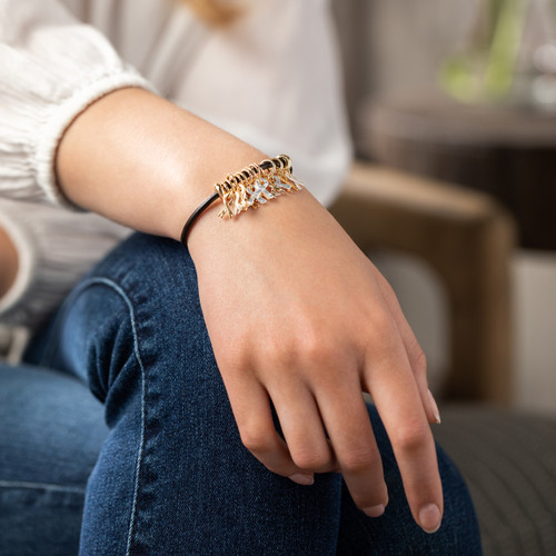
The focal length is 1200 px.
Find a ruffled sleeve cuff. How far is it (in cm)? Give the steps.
Position in the image: (67, 117)
Endpoints: (37, 181), (127, 69)
Size in the image = sqrt((127 - 37)^2 + (181 - 69)^2) = 144 px
Actual size ≈ 7.1 cm
Distance = focal length * actual size / size in the image = 1200 * 7.1 / 144 = 59.2 cm
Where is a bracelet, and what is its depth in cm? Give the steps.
Position in the image: (248, 189)
Endpoints: (181, 230), (291, 167)
Size in the image = sqrt((291 - 181)^2 + (230 - 167)^2) = 127 px
Actual size ≈ 5.7 cm
Distance = focal length * actual size / size in the image = 1200 * 5.7 / 127 = 53.9 cm
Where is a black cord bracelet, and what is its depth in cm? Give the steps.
Position in the image: (216, 197)
Endpoints: (180, 236), (284, 155)
Size in the image = sqrt((284 - 180)^2 + (236 - 155)^2) = 132 px
Actual size ≈ 6.1 cm
Distance = focal length * actual size / size in the image = 1200 * 6.1 / 132 = 55.5 cm
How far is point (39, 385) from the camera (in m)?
0.68
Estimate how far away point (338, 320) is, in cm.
50.1
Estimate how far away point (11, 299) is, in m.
0.75
